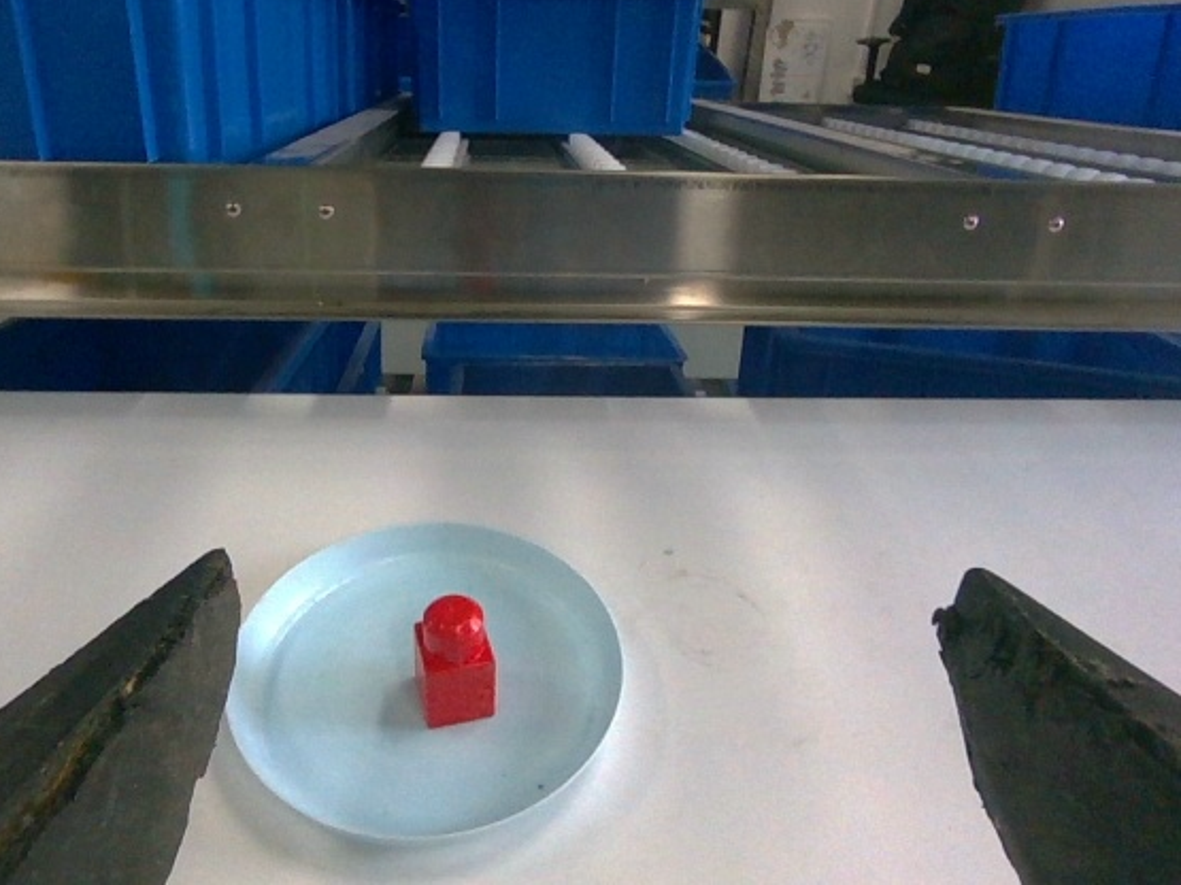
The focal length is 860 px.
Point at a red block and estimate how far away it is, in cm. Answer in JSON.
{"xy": [454, 660], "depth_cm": 35.7}
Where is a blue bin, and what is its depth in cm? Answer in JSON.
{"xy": [535, 54], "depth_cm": 95.1}
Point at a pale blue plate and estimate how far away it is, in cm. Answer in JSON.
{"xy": [326, 724], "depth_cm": 37.7}
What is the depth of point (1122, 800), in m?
0.074
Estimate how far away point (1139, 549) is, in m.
0.514
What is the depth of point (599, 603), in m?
0.425
